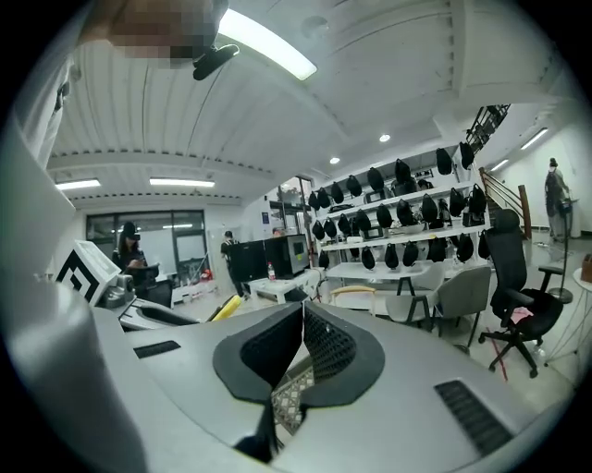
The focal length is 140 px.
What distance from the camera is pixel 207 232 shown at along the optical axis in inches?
133.95

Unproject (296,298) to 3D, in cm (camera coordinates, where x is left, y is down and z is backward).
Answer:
(6.0, 82.6, -170.8)

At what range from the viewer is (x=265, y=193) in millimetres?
3714

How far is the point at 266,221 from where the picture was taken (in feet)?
16.203

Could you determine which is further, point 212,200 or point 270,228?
point 270,228

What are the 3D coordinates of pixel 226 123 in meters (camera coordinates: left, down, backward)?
(1.005, -1.504, -1.440)

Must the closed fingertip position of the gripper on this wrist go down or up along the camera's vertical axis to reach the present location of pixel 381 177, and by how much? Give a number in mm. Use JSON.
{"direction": "up", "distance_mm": 644}

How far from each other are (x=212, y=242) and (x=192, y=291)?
1.360 m

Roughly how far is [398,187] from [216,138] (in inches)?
99.15

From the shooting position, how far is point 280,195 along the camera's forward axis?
5.839 m

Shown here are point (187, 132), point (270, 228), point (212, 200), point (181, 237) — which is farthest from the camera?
point (270, 228)

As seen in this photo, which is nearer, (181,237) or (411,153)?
(411,153)

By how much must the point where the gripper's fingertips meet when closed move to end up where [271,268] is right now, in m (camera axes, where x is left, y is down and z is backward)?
(0.305, 0.299, -1.325)

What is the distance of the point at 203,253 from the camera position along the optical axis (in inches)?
138.79

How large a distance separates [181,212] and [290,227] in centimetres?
409.0

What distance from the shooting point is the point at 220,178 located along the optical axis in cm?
279.2

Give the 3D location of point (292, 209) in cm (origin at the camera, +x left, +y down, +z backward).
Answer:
(37.8, -118.2, -626.7)

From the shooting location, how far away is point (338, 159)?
6057 mm

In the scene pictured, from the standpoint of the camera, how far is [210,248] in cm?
331.9

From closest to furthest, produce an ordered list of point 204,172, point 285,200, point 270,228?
point 204,172, point 270,228, point 285,200

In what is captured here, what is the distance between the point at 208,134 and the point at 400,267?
10.173 feet

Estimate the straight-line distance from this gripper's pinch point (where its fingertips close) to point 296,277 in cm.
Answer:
146.7

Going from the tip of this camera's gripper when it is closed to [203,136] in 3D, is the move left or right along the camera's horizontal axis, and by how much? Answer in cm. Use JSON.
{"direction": "left", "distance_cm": 141.9}

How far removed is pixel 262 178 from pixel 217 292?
3.080 meters

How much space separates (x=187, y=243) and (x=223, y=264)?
1.269 m

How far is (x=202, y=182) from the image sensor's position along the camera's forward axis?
7.140 feet

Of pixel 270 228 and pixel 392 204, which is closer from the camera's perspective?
pixel 392 204
